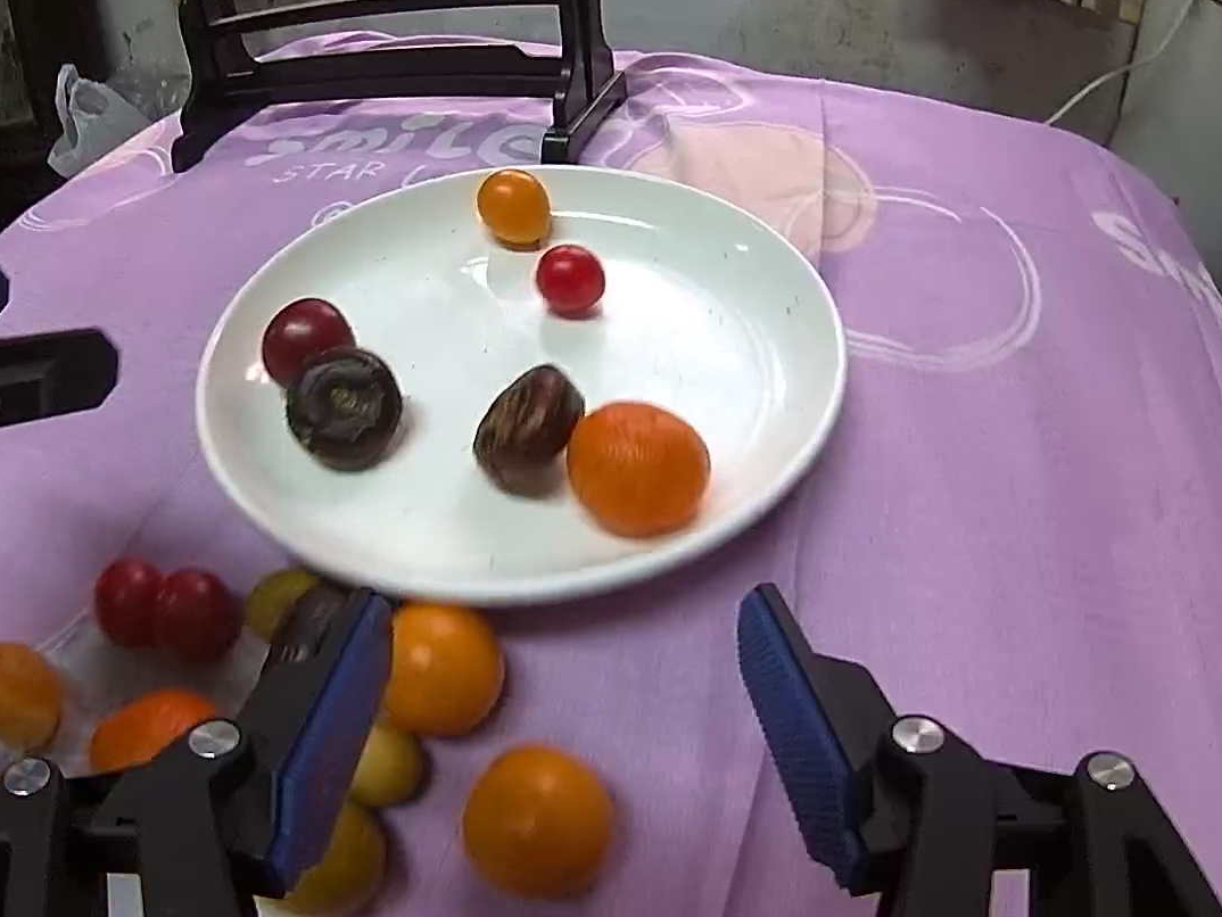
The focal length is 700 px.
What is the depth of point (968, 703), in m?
0.169
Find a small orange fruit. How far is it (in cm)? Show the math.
Pixel: (514, 206)
Edge pixels: (477, 209), (551, 209)
Span in pixels = 551 - 477 = 74 px
Actual span ≈ 3.6 cm
Depth = focal length · actual span / span in pixels = 700 · 3.6 / 74 = 34.1 cm
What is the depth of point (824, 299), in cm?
26.6
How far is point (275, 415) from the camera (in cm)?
26.3
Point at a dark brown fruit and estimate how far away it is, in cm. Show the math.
Pixel: (529, 428)
Edge pixels: (486, 414), (568, 443)
Span in pixels = √((568 - 486)² + (443 - 414)²) = 87 px
Actual span ≈ 2.9 cm
Depth = focal length · actual span / span in pixels = 700 · 2.9 / 87 = 23.3 cm
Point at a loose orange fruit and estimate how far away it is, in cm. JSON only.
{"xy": [537, 820], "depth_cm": 13.9}
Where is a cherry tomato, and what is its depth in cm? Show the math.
Pixel: (571, 280)
Edge pixels: (570, 245), (570, 319)
Span in pixels = 319 - 245 = 74 px
Actual span ≈ 3.2 cm
Depth = focal length · actual span / span in pixels = 700 · 3.2 / 74 = 30.3 cm
